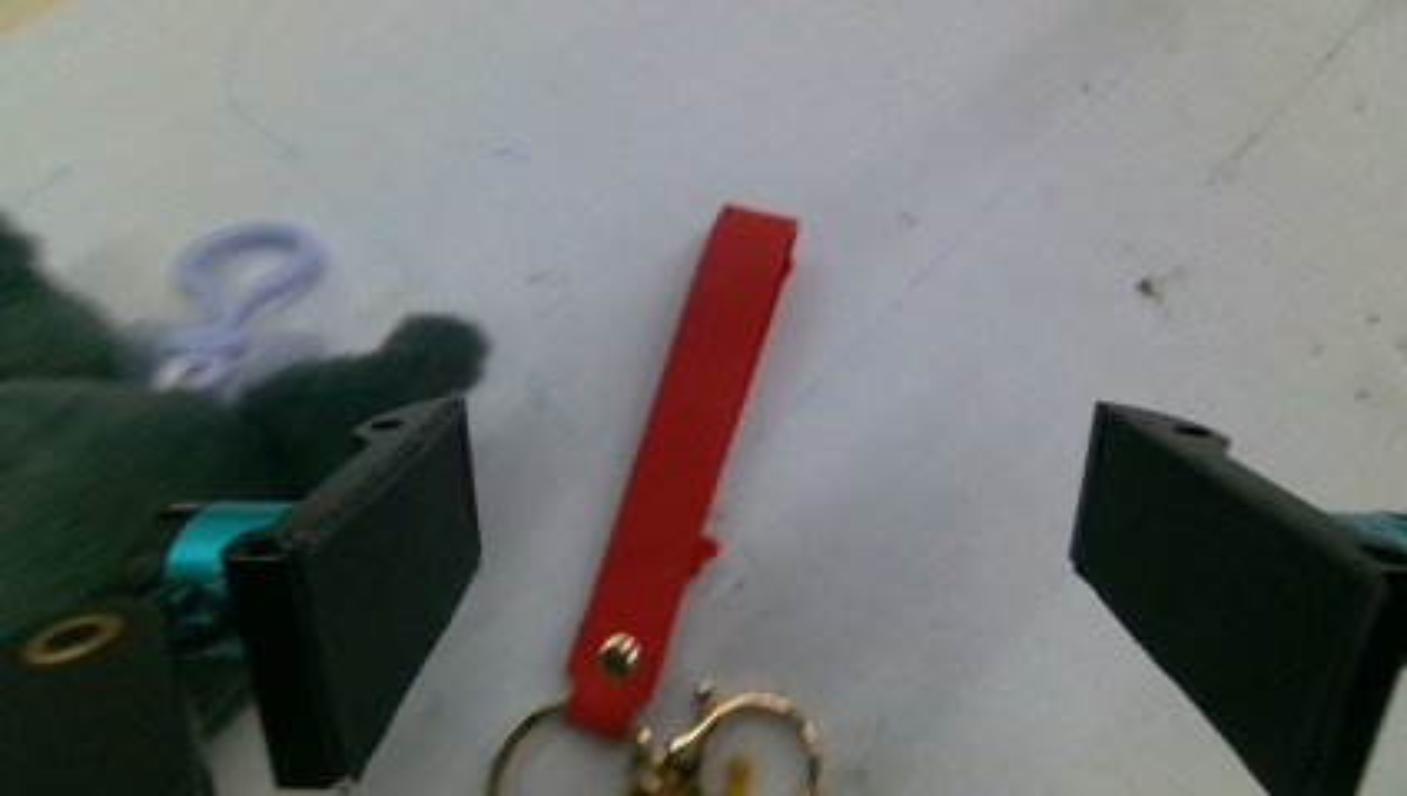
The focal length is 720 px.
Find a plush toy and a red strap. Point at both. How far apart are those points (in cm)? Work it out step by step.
Plush toy: at (121, 449), depth ≈ 10.0 cm
Red strap: at (662, 548), depth ≈ 13.6 cm
Offset across the image ≈ 7.7 cm
Depth offset = 13.6 − 10.0 = 3.6 cm
Distance = √(offset across the image² + depth offset²) = √(7.7² + 3.6²) = 8.5 cm
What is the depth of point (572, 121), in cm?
17.6
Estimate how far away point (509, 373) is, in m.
0.15
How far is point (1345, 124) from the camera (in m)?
0.18
